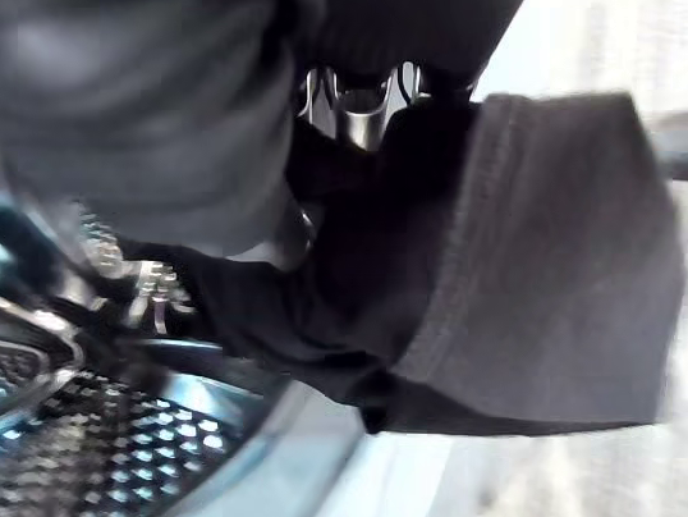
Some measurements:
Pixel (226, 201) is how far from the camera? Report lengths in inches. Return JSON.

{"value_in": 3}

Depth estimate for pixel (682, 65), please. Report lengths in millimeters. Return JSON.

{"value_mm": 463}

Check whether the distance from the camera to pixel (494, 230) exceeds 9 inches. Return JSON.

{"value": false}

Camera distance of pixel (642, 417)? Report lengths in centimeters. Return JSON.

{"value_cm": 12}

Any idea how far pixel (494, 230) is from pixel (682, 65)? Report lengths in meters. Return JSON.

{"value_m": 0.53}

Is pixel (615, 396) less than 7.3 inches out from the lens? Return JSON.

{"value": true}

